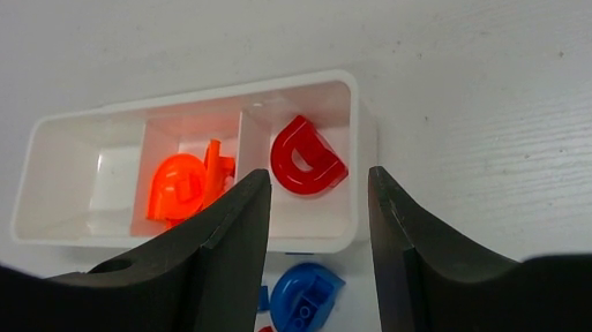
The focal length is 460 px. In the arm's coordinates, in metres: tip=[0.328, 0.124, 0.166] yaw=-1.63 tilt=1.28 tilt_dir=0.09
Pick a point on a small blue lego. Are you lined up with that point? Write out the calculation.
Small blue lego: at (302, 299)
Going straight down, the gripper lands at: (429, 229)
Offset right in the picture ≈ -0.076 m
Offset up in the picture ≈ -0.039 m
Picture right, in the arm's axes = (cos(yaw), sin(yaw)) = (cos(-1.63), sin(-1.63)) = (-0.059, -0.998)
Picture up, in the arm's axes = (-sin(yaw), cos(yaw)) = (0.998, -0.059)
Move = offset right × picture right + offset up × picture up = -0.076 × (-0.059, -0.998) + (-0.039) × (0.998, -0.059) = (-0.034, 0.078) m
Goal = tip + move = (0.328, 0.124) + (-0.034, 0.078) = (0.294, 0.202) m
Length of the move = √((-0.034)² + 0.078²) = 0.085 m
Lined up (within 0.02 m)? 0.085 ≥ 0.02, so no
